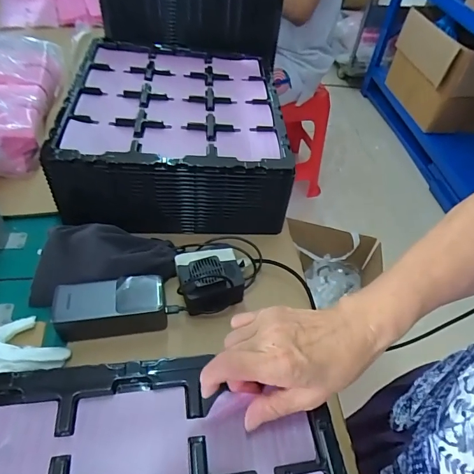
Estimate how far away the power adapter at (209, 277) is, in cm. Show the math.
Opposite edges: (178, 280), (244, 280)
Actual size ~ 8.8 cm
Size in pixels = 244 - 178 = 66 px
Focal length ~ 380 px
Distance from the camera = focal length * actual size / size in pixels = 380 * 8.8 / 66 = 50.7 cm
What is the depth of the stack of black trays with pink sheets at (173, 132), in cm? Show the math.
Opposite edges: (40, 158), (294, 158)
Actual size ~ 43.9 cm
Size in pixels = 294 - 40 = 254 px
Distance from the camera = focal length * actual size / size in pixels = 380 * 43.9 / 254 = 65.7 cm
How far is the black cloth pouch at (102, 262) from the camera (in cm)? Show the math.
Opposite edges: (31, 285), (176, 252)
Actual size ~ 19.8 cm
Size in pixels = sqrt((176 - 31)**2 + (285 - 252)**2) = 149 px
Distance from the camera = focal length * actual size / size in pixels = 380 * 19.8 / 149 = 50.5 cm
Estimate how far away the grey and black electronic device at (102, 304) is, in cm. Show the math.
Opposite edges: (52, 315), (165, 300)
Actual size ~ 14.3 cm
Size in pixels = sqrt((165 - 52)**2 + (315 - 300)**2) = 114 px
Distance from the camera = focal length * actual size / size in pixels = 380 * 14.3 / 114 = 47.7 cm
